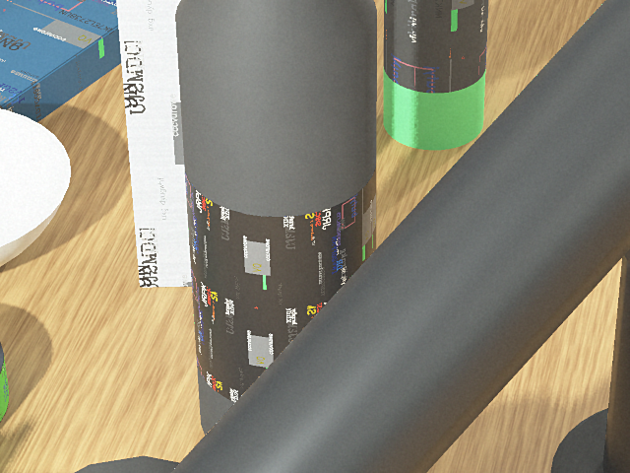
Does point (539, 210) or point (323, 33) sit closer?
point (539, 210)

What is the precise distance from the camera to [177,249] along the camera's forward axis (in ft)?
3.690

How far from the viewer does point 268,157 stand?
0.911 meters

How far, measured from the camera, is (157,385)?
1.076 m

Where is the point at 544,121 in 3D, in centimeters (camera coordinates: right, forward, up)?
(7.9, 72.8, 4.0)

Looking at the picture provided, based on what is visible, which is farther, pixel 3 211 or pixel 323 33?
pixel 3 211

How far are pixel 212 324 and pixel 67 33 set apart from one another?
36.9 cm

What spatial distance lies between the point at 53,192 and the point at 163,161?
100mm

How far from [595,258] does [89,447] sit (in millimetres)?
387

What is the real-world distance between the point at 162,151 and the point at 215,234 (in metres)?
0.146

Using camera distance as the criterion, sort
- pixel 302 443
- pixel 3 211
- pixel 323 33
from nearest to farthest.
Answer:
pixel 302 443 < pixel 323 33 < pixel 3 211

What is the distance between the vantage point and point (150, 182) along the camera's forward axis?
1.098m

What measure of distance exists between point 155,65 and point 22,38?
262 mm

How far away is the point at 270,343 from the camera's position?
38.37 inches

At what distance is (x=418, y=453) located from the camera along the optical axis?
723 mm

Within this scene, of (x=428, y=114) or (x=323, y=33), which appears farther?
(x=428, y=114)

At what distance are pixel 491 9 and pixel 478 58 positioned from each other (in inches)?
6.21

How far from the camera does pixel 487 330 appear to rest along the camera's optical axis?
2.355ft

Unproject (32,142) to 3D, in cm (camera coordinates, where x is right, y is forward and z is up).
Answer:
(-15.9, 119.1, 5.3)

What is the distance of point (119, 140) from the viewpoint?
1.253 m

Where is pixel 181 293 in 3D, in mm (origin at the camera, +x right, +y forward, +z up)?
(-72, 1136, -30)

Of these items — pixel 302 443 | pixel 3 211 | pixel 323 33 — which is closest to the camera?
pixel 302 443

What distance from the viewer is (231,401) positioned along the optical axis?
100.7 cm
